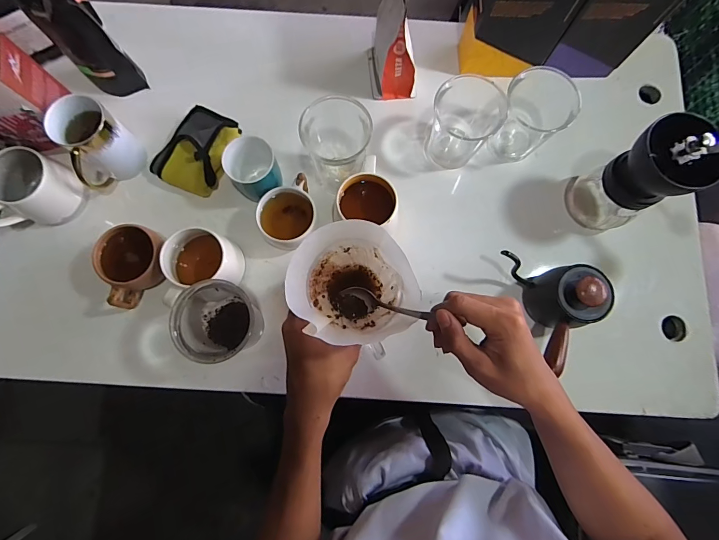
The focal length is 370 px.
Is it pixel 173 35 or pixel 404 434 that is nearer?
pixel 404 434

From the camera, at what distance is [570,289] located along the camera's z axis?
43.1 cm

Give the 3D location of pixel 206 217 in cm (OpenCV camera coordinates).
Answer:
(-22.5, -7.7, 54.2)

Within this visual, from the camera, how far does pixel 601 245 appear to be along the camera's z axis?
529 millimetres

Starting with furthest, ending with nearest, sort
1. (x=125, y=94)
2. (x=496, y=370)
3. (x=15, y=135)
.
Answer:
(x=125, y=94) > (x=15, y=135) > (x=496, y=370)

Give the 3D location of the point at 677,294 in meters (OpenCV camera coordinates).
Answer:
(0.444, 0.034, 0.515)

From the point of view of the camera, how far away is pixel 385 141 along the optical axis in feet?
1.835

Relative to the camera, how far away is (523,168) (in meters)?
0.549

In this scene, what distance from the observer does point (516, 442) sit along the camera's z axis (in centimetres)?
49.8

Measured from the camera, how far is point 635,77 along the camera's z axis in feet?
1.860

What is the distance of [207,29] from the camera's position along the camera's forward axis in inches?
22.65

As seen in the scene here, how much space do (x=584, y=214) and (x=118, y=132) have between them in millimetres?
654

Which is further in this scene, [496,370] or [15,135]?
[15,135]

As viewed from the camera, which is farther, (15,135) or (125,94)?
(125,94)

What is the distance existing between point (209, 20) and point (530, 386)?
0.669m

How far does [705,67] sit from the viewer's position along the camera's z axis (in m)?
1.004

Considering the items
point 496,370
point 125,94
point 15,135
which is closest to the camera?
point 496,370

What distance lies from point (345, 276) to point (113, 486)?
1440 millimetres

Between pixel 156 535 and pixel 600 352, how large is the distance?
1.557 meters

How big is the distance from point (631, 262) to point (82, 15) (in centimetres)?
77.4

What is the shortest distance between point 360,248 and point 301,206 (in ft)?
0.596

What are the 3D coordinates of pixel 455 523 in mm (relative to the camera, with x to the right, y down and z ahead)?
(85, 225, 326)

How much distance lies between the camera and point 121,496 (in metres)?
1.292
